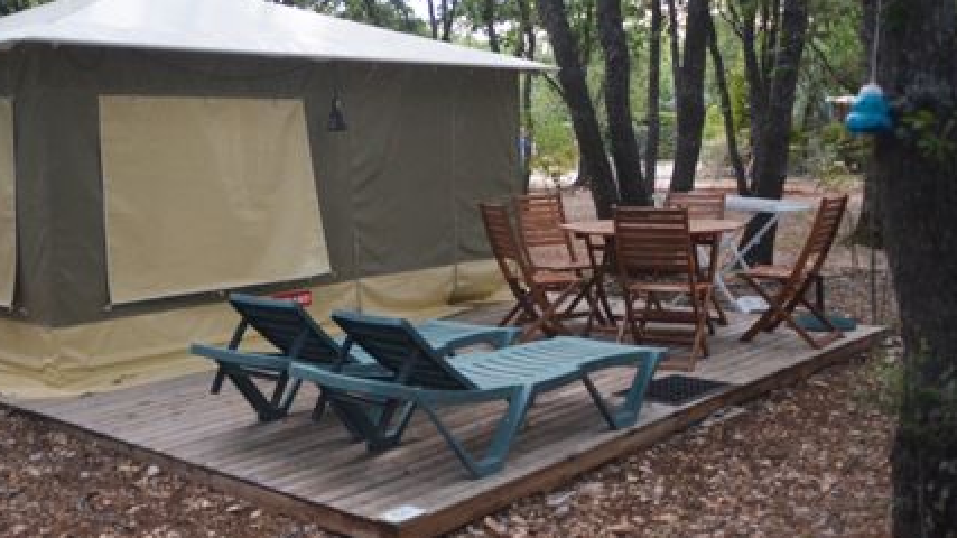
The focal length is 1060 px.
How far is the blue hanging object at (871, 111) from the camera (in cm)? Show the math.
Edges: (869, 83), (869, 133)
Physical size ≈ 13.0 cm
Size in pixels = 133 - 83 = 50 px
Depth = focal length × physical size / size in pixels = 1060 × 13.0 / 50 = 275.6 cm
